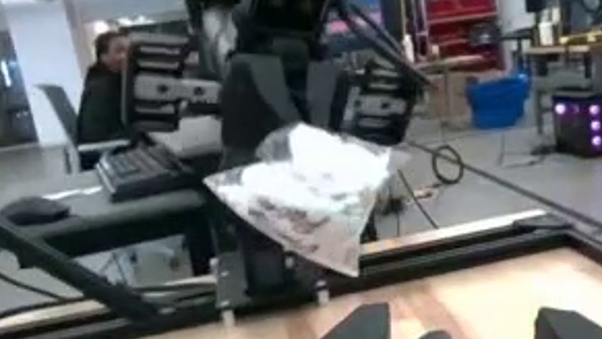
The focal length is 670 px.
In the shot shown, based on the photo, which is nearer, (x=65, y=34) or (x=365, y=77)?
(x=365, y=77)

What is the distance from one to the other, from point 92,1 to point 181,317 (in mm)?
4604

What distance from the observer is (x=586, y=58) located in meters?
4.844

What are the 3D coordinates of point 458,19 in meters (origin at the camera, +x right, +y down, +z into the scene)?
(1.219, -1.149, 5.094)

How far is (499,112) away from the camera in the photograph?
5282 mm

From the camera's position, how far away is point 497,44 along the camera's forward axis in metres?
5.079

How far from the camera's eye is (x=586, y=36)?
455.4cm

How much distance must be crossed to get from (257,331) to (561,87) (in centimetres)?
483.0

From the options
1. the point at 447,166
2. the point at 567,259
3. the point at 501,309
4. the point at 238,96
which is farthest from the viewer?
the point at 447,166

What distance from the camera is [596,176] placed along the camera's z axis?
4195 millimetres

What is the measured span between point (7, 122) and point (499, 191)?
11.449 ft

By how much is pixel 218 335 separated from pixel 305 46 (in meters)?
0.393

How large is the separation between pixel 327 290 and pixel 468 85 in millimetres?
4763

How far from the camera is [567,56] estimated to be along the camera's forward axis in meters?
4.928

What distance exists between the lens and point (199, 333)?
73.1 centimetres

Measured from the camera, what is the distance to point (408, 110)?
458 mm

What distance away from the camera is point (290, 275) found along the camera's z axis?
30.86 inches

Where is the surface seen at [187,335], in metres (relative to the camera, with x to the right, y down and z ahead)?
(-0.119, 0.180, 0.731)

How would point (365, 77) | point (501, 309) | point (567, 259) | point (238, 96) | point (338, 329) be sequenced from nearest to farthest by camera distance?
point (338, 329), point (238, 96), point (365, 77), point (501, 309), point (567, 259)

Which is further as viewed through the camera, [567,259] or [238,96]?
[567,259]

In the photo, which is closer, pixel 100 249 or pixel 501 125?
pixel 100 249

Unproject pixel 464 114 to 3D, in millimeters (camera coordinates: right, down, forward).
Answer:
(1358, -450, 5423)

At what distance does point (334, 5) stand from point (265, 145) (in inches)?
4.86
